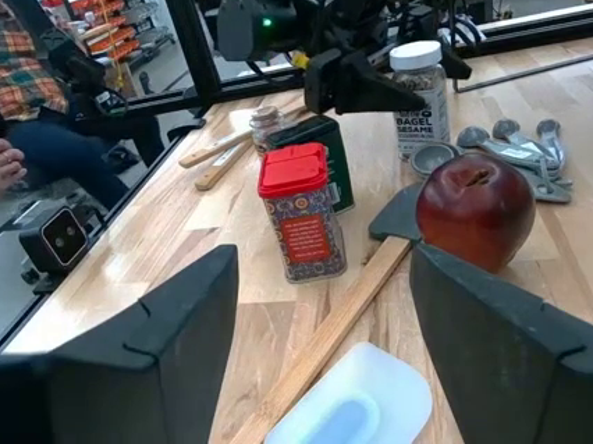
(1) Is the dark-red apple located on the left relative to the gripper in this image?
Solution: Nope
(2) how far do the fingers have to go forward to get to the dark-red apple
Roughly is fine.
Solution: 14 cm
